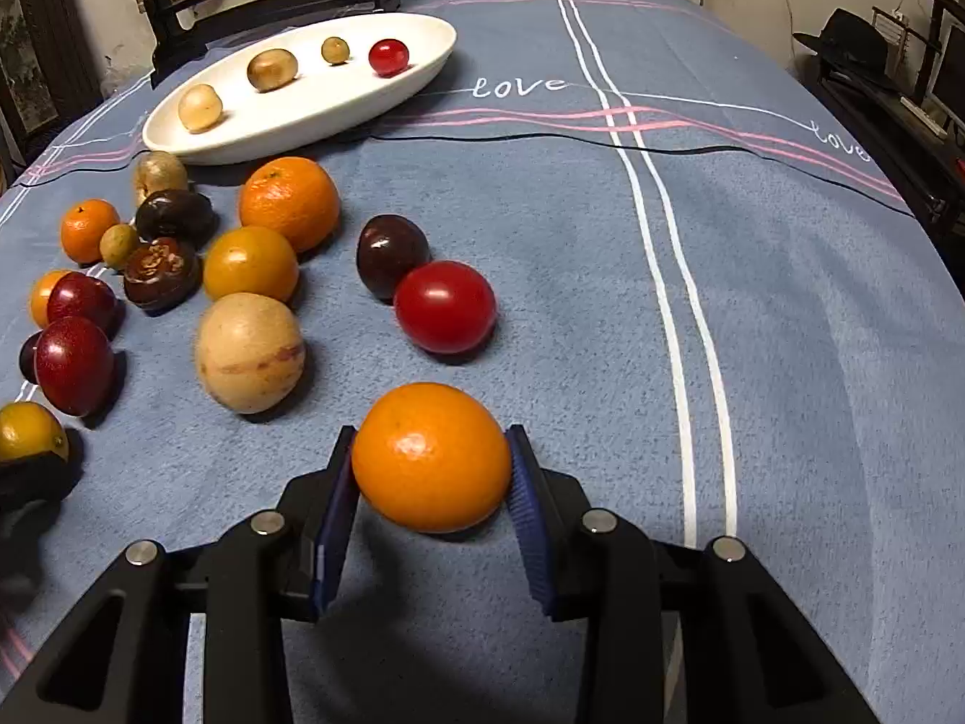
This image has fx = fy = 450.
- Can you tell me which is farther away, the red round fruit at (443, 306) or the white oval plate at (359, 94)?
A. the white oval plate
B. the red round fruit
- A
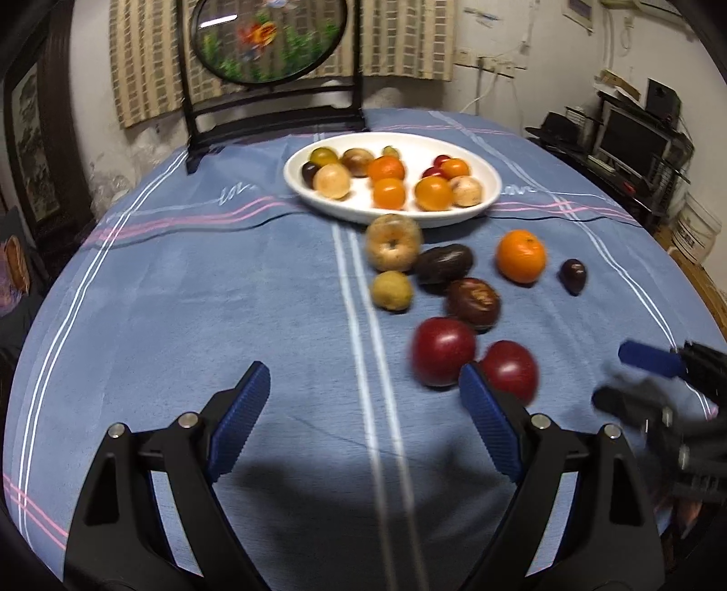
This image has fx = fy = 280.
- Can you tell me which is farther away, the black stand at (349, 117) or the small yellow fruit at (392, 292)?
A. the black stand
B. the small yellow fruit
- A
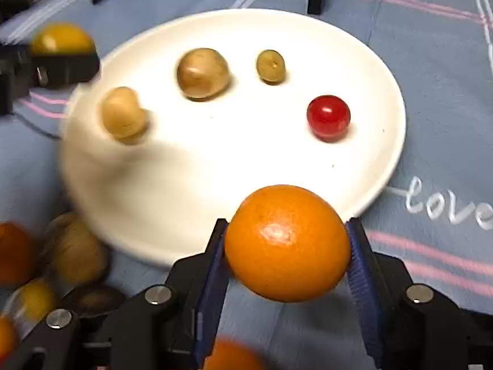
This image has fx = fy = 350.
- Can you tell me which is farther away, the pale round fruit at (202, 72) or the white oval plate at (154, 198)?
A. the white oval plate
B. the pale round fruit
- B
